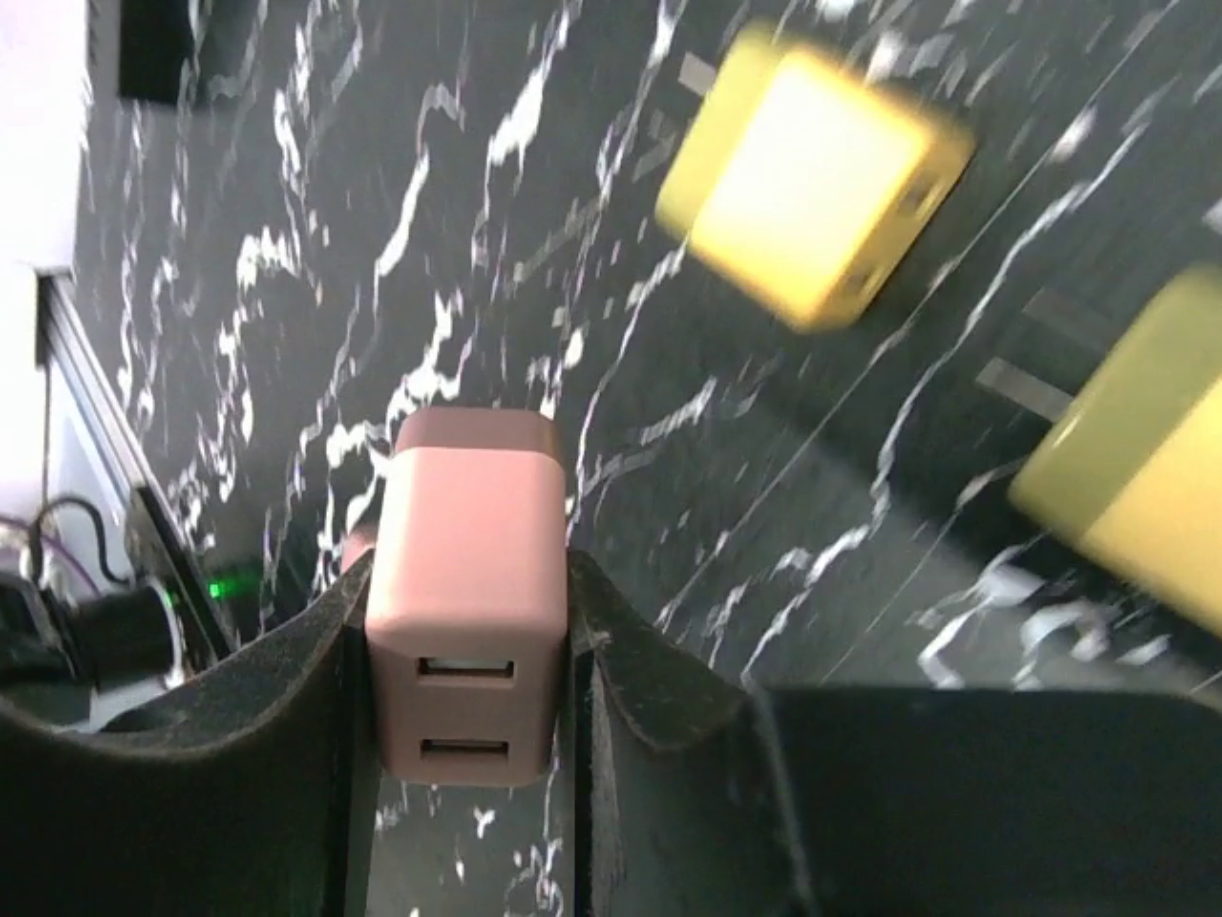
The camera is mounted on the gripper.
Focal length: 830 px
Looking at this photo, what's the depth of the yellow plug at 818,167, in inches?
5.9 in or so.
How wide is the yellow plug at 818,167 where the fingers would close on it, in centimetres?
The yellow plug at 818,167: about 4.8 cm.
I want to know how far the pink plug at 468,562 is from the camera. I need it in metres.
About 0.113 m.
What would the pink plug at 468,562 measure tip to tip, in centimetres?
close to 5.8 cm
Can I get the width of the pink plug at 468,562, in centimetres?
My estimate is 2.6 cm.
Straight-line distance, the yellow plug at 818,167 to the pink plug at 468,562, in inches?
The distance is about 3.8 in.
